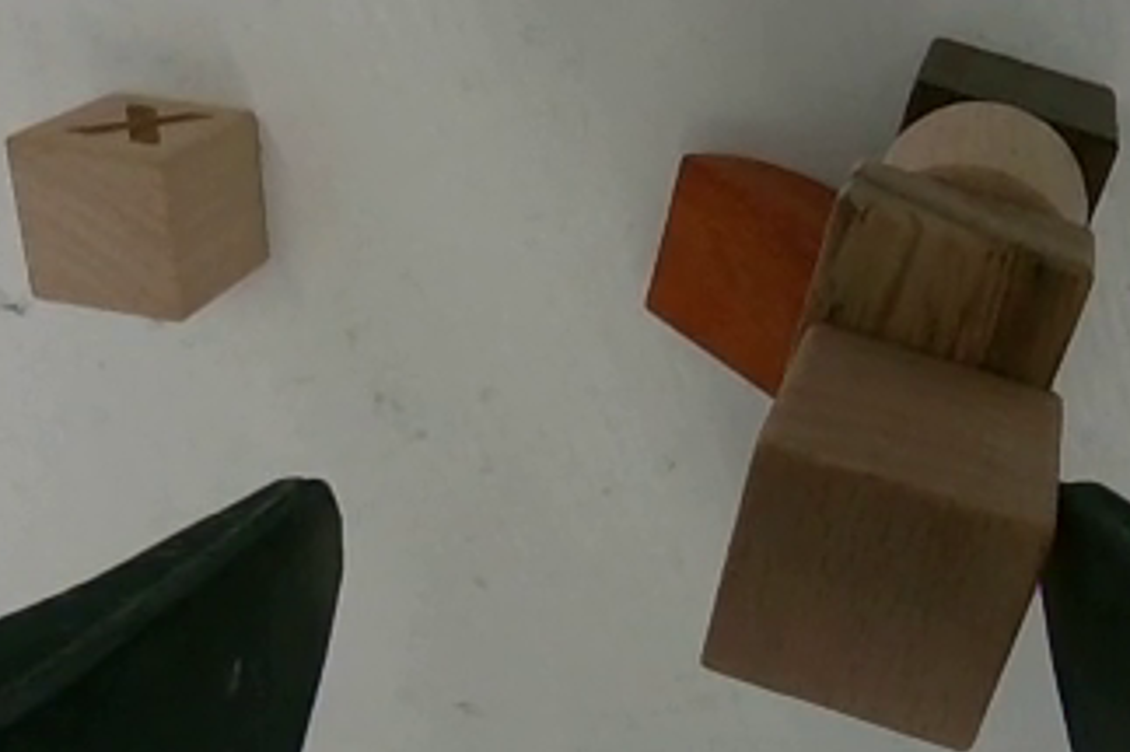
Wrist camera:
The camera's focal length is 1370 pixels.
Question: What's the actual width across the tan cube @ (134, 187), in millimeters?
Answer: 40 millimeters

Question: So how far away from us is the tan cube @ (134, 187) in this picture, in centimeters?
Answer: 22.5 centimeters

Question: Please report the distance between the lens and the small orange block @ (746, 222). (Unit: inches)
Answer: 8.6 inches

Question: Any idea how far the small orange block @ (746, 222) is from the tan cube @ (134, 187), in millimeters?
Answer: 102 millimeters

